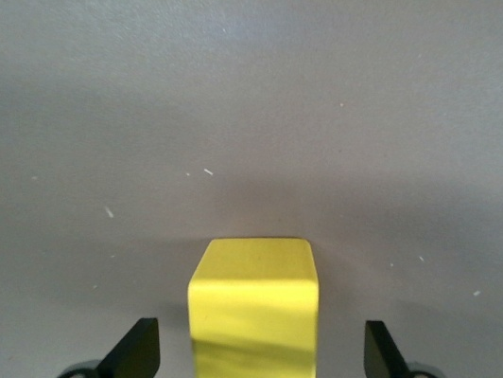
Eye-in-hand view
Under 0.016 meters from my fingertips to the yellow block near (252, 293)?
no

